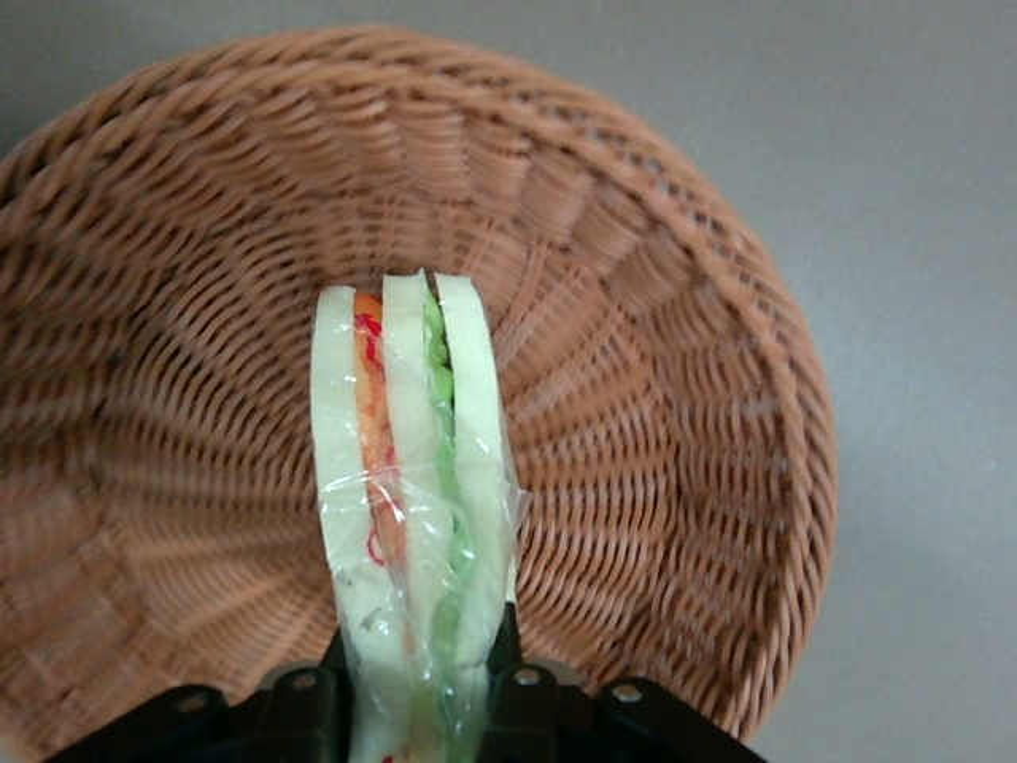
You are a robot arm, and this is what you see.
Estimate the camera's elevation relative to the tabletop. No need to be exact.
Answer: The camera is at 23 centimeters.
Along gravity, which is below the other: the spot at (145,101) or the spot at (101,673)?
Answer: The spot at (101,673) is lower.
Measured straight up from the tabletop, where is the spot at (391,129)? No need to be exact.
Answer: It's 4 centimeters up.
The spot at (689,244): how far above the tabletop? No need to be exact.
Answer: Its height is 5 centimeters.
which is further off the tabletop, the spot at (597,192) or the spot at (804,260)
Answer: The spot at (597,192) is higher.
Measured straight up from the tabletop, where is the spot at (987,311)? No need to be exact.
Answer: It's 0 centimeters up.
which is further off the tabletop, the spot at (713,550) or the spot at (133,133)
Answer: The spot at (133,133) is higher.
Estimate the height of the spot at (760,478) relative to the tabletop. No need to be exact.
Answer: It's 5 centimeters up.
